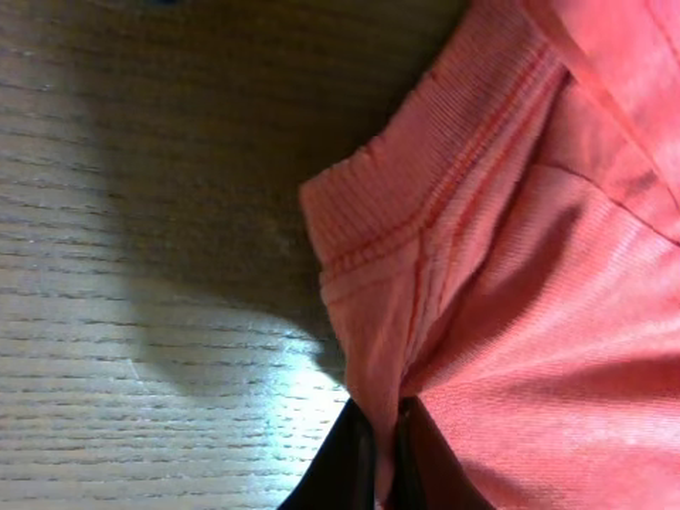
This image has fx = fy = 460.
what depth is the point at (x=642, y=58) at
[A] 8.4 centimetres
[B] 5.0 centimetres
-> A
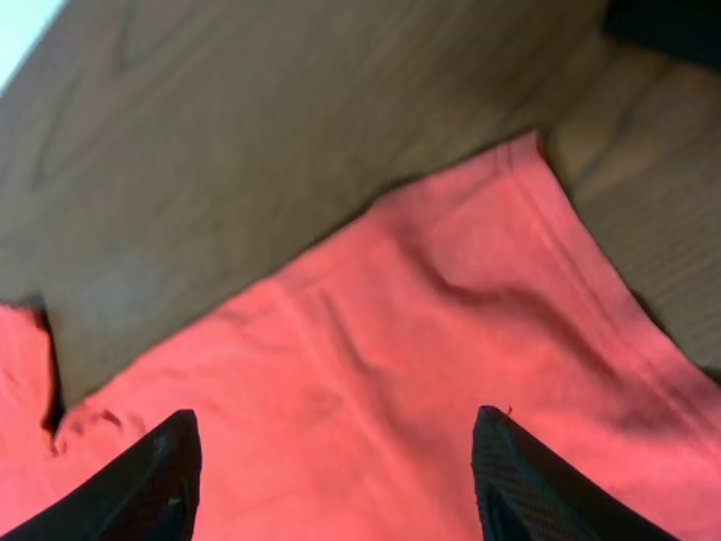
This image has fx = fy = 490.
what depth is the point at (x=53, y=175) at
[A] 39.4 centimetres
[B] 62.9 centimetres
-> A
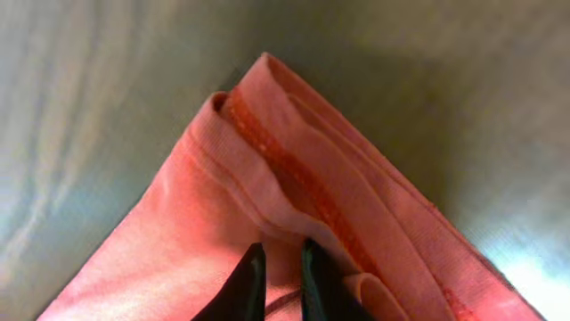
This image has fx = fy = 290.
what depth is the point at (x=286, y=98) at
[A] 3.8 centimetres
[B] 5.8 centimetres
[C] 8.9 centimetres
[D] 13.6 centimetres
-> C
